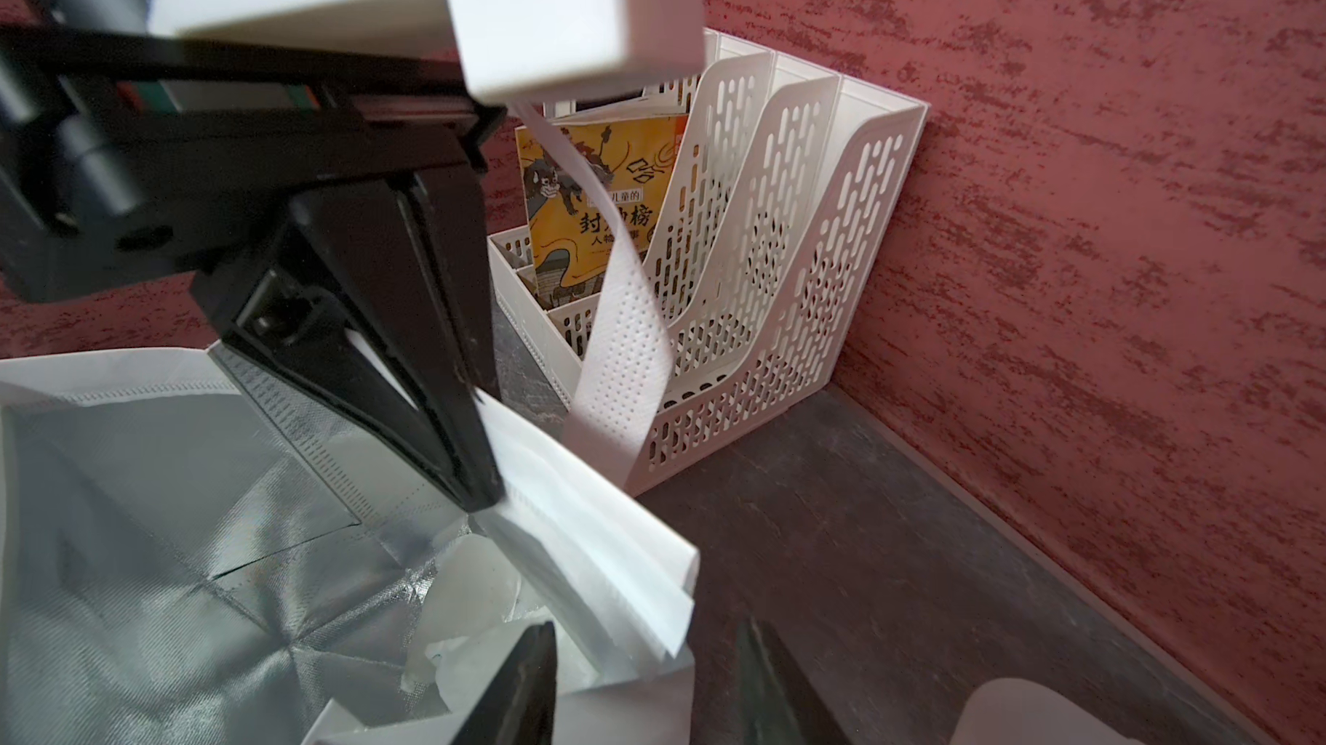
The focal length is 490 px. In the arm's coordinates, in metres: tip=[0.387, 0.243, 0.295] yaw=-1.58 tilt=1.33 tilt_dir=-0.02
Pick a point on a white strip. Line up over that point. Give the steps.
White strip: at (628, 368)
Going straight down, the gripper lands: below the image
Gap right in the image: about -0.006 m
Gap up in the image: about 0.063 m
Image right, in the arm's axes = (cos(yaw), sin(yaw)) = (cos(-1.58), sin(-1.58)) = (-0.009, -1.000)
Image up, in the arm's axes = (-sin(yaw), cos(yaw)) = (1.000, -0.009)
Move = gap right * image right + gap up * image up = -0.006 * (-0.009, -1.000) + 0.063 * (1.000, -0.009) = (0.063, 0.005) m
Target = tip + move = (0.387, 0.243) + (0.063, 0.005) = (0.450, 0.248) m
Distance to move = sqrt(0.063^2 + 0.005^2) = 0.063 m
Lined up before moving (within 0.02 m)? 0.063 >= 0.02, so no
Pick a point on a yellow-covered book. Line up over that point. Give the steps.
Yellow-covered book: at (628, 150)
Going straight down, the gripper lands: below the image
Gap right in the image: about -0.016 m
Gap up in the image: about 0.423 m
Image right, in the arm's axes = (cos(yaw), sin(yaw)) = (cos(-1.58), sin(-1.58)) = (-0.009, -1.000)
Image up, in the arm's axes = (-sin(yaw), cos(yaw)) = (1.000, -0.009)
Move = gap right * image right + gap up * image up = -0.016 * (-0.009, -1.000) + 0.423 * (1.000, -0.009) = (0.423, 0.012) m
Target = tip + move = (0.387, 0.243) + (0.423, 0.012) = (0.810, 0.255) m
Distance to move = sqrt(0.423^2 + 0.012^2) = 0.423 m
Lined up before moving (within 0.02 m)? 0.423 >= 0.02, so no
